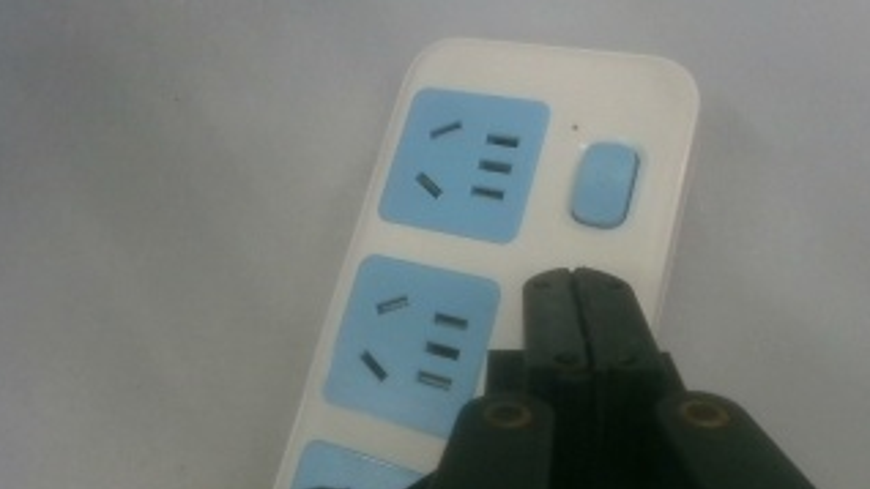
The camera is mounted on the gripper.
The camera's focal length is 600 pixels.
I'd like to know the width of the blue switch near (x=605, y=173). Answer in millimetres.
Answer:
12 millimetres
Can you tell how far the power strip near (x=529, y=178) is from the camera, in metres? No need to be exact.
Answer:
Somewhere near 0.13 metres.
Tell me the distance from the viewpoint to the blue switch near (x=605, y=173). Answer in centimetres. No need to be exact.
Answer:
That's 13 centimetres.
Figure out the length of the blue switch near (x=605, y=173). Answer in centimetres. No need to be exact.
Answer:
Somewhere around 2 centimetres.
